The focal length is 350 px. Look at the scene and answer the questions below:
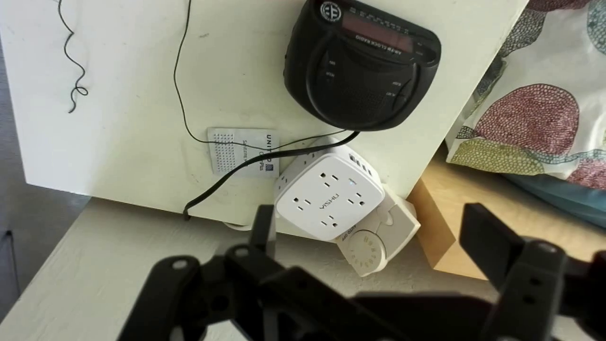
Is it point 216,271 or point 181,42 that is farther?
point 181,42

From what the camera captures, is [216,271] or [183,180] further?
[183,180]

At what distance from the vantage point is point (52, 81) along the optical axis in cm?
34.6

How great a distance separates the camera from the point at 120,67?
341mm

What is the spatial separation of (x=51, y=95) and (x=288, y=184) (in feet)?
0.849

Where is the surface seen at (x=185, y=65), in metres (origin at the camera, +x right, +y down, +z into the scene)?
(-0.118, -0.105, 0.342)

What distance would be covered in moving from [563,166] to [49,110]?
0.610 metres

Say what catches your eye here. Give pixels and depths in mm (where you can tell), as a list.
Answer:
- thin curly wire [82,89]
- clock radio [361,85]: 307 mm
- wooden headboard [449,209]: 433 mm
- white decoder [329,197]: 391 mm
- printed packet [236,153]: 397 mm
- black cable [284,153]

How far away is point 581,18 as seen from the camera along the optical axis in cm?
41.9

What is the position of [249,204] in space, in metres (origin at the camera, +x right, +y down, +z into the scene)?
(-0.071, 0.042, 0.446)

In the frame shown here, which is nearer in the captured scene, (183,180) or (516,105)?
(183,180)

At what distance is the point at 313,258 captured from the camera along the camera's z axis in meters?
0.512

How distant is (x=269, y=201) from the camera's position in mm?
445

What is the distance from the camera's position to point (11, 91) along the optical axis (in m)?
0.350

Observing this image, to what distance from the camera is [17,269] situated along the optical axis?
146.2 cm

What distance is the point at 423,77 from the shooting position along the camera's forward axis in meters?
0.314

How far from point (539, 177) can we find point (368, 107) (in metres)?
0.321

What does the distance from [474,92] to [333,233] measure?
0.288 metres
